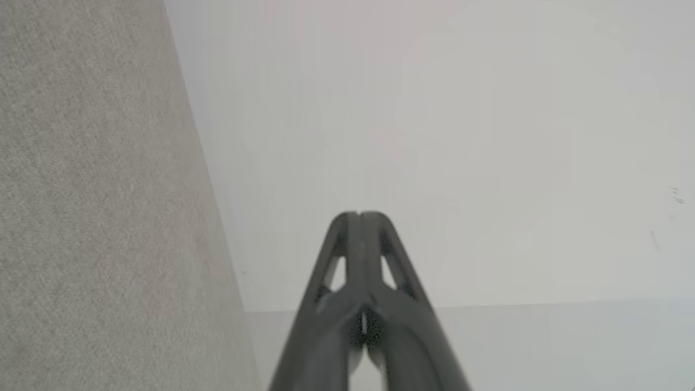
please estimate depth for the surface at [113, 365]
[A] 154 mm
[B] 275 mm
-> B
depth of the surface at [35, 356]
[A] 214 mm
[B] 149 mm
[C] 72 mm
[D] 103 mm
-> A
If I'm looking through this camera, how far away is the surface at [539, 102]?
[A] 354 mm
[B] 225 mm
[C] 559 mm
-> C
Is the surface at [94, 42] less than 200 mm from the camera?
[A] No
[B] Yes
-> A
